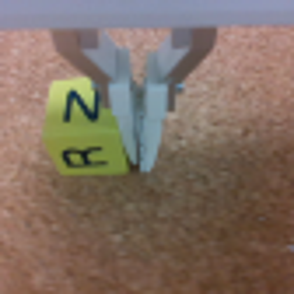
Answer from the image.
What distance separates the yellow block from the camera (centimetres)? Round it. 16 centimeters
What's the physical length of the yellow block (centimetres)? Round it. 4 centimeters
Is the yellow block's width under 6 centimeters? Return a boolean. True
